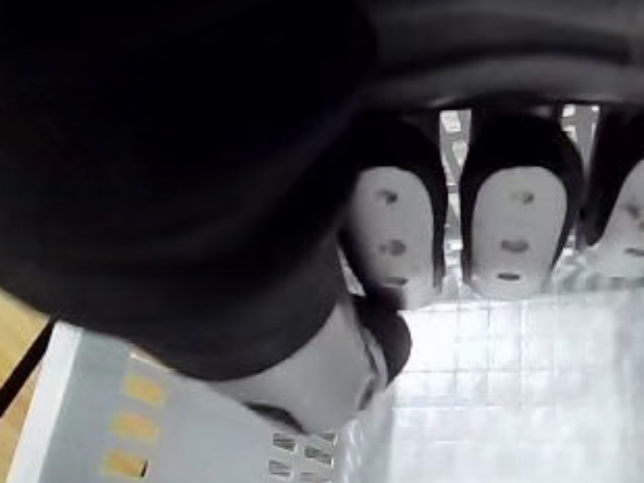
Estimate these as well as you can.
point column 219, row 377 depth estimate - 9.1 centimetres
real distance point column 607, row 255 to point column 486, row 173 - 3.0 centimetres
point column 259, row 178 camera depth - 6.3 centimetres
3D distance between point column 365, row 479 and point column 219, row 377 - 27.6 centimetres
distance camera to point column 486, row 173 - 8.6 centimetres
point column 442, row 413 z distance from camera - 34.2 centimetres
